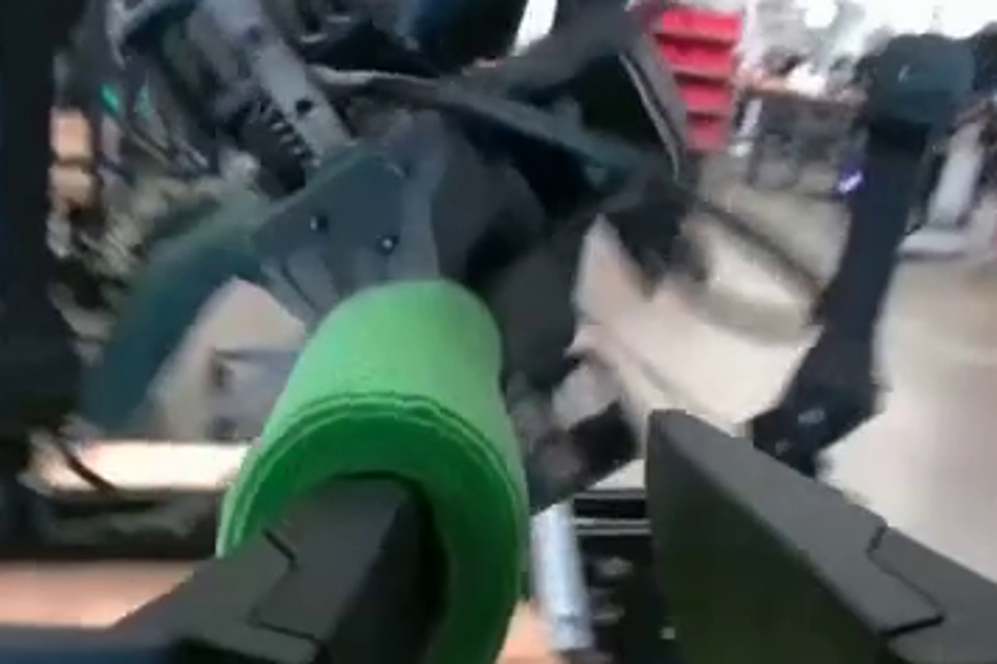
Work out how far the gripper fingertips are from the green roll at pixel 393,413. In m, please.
roughly 0.023 m

